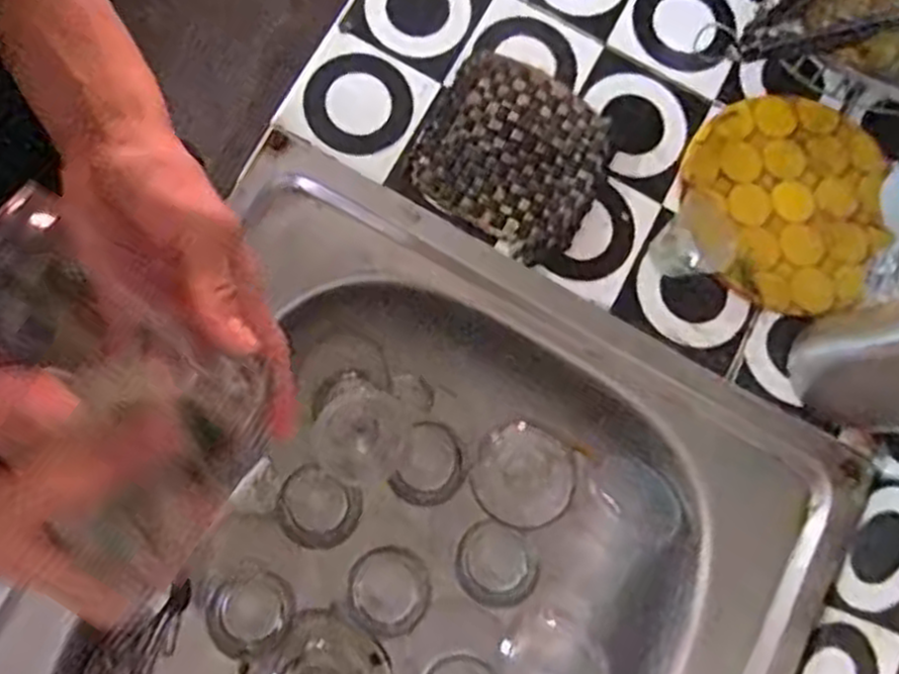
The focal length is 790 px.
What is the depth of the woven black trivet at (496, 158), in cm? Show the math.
Edges: (433, 108), (594, 200)
True size: about 14.6 cm
Size in pixels = sqrt((594 - 433)^2 + (200 - 108)^2) = 185 px
Depth = focal length * true size / size in pixels = 790 * 14.6 / 185 = 62.3 cm
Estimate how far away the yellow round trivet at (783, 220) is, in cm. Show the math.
Edges: (783, 95), (783, 315)
True size: about 17.1 cm
Size in pixels = 315 - 95 = 220 px
Depth = focal length * true size / size in pixels = 790 * 17.1 / 220 = 61.4 cm
